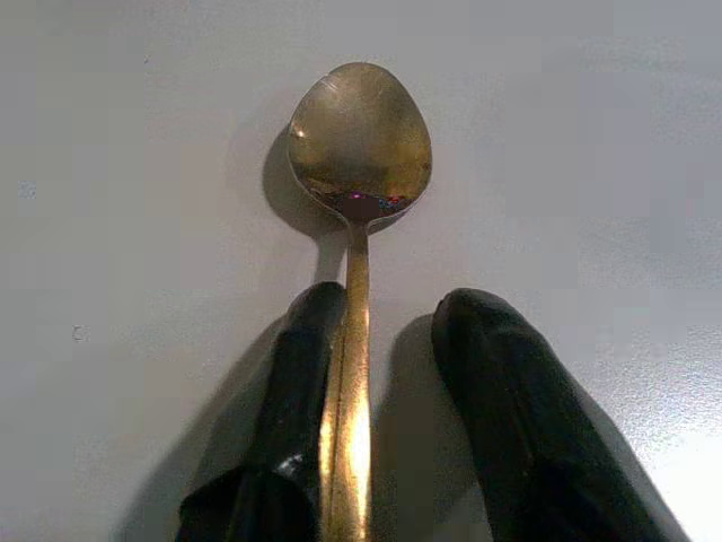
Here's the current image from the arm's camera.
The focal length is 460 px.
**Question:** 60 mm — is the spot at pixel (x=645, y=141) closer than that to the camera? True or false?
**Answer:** False

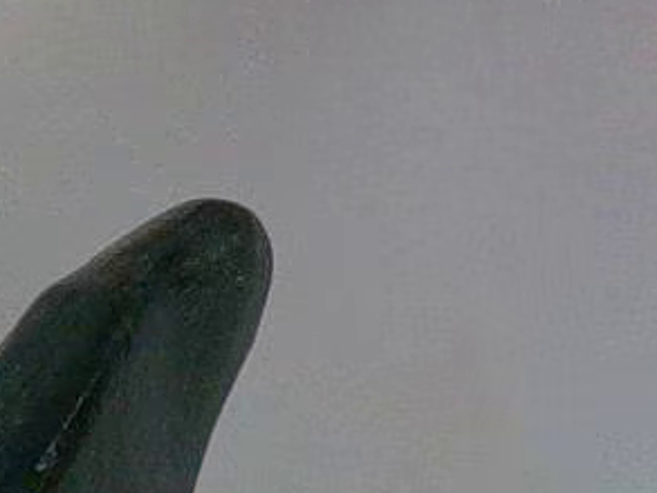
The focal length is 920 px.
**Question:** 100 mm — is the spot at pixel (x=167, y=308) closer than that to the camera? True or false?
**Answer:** True

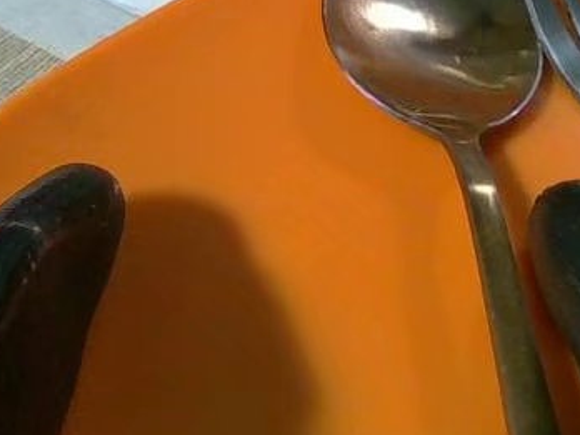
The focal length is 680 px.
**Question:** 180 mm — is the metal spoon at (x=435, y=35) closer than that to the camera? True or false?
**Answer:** True

